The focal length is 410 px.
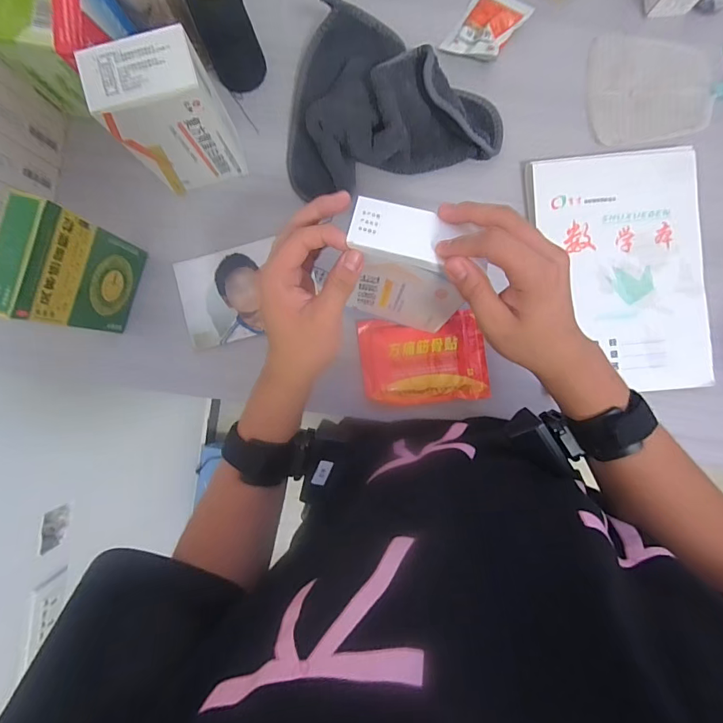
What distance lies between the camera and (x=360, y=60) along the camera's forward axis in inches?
17.48

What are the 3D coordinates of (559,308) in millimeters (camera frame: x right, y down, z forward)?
(135, -36, 279)

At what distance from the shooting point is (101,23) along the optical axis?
34.4 centimetres

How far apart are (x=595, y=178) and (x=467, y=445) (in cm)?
32.5

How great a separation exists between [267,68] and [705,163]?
19.47 inches

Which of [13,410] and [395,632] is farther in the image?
[13,410]

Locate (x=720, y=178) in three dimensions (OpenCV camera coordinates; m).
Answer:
(0.396, -0.202, 0.449)

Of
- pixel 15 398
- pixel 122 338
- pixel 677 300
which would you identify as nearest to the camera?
pixel 677 300

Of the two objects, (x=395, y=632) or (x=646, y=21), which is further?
(x=646, y=21)

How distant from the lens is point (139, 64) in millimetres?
314

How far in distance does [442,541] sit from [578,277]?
1.044ft

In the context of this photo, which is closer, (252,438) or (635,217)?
(252,438)

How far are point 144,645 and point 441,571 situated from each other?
0.209 metres

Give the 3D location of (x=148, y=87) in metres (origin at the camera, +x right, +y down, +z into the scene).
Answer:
(-0.163, -0.210, 0.313)

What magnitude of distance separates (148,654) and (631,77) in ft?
2.283

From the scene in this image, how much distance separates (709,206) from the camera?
450mm

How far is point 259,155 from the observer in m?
0.457

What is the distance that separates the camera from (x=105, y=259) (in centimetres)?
39.9

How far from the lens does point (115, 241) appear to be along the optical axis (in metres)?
0.405

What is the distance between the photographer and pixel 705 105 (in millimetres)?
455

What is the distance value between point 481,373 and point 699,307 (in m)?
0.246

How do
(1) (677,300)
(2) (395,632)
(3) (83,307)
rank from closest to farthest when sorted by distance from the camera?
(2) (395,632)
(3) (83,307)
(1) (677,300)

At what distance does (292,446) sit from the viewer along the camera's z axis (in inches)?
13.48
